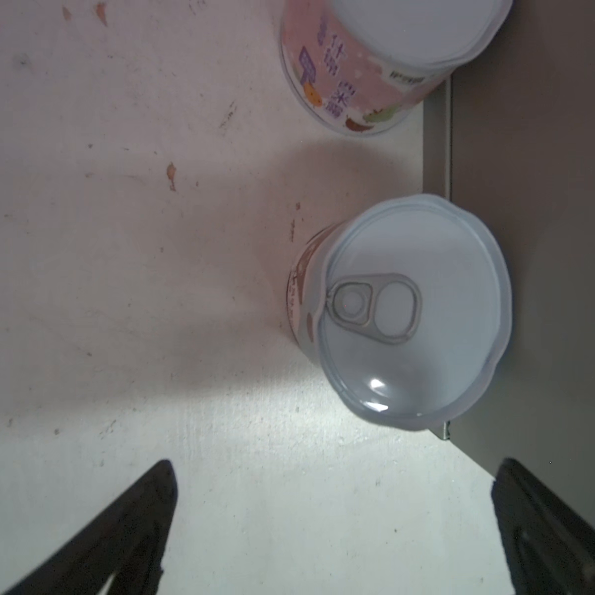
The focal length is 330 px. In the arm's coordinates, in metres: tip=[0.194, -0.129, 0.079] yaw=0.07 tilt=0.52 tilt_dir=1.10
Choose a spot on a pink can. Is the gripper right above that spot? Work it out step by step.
Pink can: pixel (369, 67)
Going straight down, the gripper lands at: (288, 398)
Gap right in the picture ≈ 0.020 m
Gap up in the picture ≈ 0.122 m
Picture right, in the arm's axes = (cos(yaw), sin(yaw)) = (cos(0.07), sin(0.07)) = (0.998, 0.070)
Picture up, in the arm's axes = (-sin(yaw), cos(yaw)) = (-0.070, 0.998)
Move = gap right × picture right + gap up × picture up = 0.020 × (0.998, 0.070) + 0.122 × (-0.070, 0.998) = (0.011, 0.123) m
Goal = tip + move = (0.194, -0.129) + (0.011, 0.123) = (0.205, -0.006) m
Distance to move = √(0.011² + 0.123²) = 0.123 m
Lined up (within 0.02 m)? 0.123 ≥ 0.02, so no
